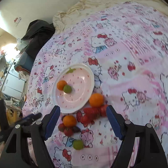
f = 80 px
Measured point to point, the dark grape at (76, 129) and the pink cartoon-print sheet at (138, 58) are 0.285 m apart.
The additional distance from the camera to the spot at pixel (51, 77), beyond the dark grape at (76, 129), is 0.173 m.
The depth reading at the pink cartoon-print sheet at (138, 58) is 0.195 m.
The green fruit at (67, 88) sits 0.296 m from the camera.
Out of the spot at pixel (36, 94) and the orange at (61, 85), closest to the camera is the orange at (61, 85).
